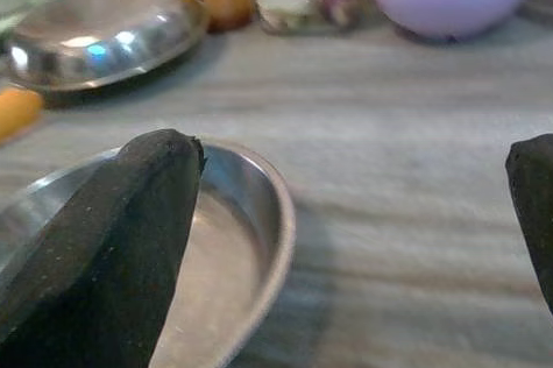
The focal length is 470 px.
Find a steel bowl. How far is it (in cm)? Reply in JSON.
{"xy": [106, 33], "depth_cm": 37.1}
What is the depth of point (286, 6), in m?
0.412
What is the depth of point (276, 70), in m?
0.373
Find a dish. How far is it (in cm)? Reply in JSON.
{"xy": [240, 243], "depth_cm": 19.7}
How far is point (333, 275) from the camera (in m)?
0.192
